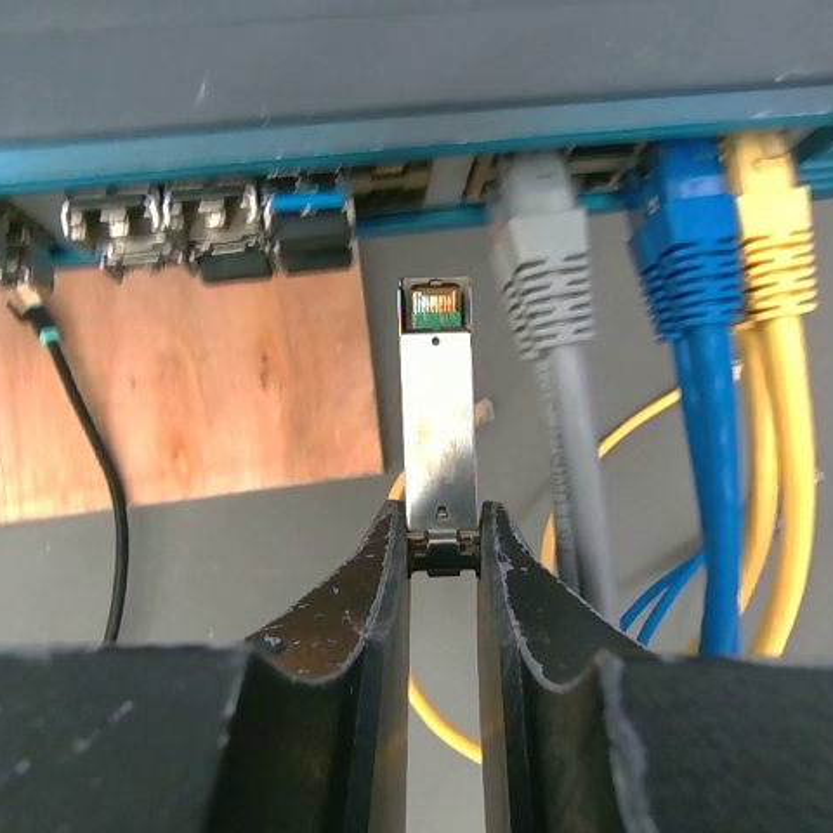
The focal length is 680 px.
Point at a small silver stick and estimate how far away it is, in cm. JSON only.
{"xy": [438, 417], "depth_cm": 12.7}
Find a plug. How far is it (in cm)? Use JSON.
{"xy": [25, 304], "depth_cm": 37.2}
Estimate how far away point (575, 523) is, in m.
0.12
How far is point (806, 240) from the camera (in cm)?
12.0
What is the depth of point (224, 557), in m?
0.37
